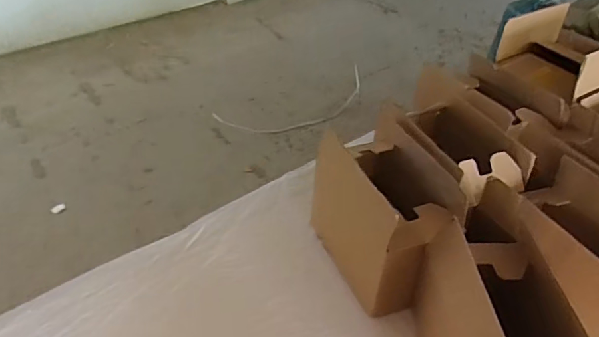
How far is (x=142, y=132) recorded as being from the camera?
242.4cm

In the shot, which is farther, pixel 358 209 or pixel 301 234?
pixel 301 234

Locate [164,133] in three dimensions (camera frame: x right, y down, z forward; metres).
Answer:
(-0.671, -0.176, 2.405)

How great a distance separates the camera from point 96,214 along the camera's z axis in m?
1.99

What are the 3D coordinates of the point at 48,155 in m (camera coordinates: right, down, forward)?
(-1.174, -0.059, 2.259)

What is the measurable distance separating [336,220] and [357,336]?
0.601 feet

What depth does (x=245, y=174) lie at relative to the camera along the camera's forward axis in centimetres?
208.7

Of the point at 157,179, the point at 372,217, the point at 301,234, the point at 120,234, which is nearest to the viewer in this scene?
the point at 372,217

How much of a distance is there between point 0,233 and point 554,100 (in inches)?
77.07

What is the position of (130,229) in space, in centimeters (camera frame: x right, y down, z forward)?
(-68.2, 24.6, 194.3)

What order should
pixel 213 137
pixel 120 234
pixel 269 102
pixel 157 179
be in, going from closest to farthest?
pixel 120 234
pixel 157 179
pixel 213 137
pixel 269 102

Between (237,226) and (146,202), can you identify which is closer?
(237,226)

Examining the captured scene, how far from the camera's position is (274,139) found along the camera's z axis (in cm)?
236.6

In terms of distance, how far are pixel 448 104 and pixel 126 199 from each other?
1558mm

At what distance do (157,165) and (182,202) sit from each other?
0.29 metres

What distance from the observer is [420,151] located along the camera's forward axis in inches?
29.29

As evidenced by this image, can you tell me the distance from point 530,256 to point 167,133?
2040mm

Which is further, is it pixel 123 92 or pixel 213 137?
pixel 123 92

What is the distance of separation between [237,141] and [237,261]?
155.5 cm

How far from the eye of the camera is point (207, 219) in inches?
37.48

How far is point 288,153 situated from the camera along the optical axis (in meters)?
2.26

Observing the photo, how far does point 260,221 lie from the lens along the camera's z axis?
0.91 meters

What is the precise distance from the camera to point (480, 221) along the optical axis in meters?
0.74
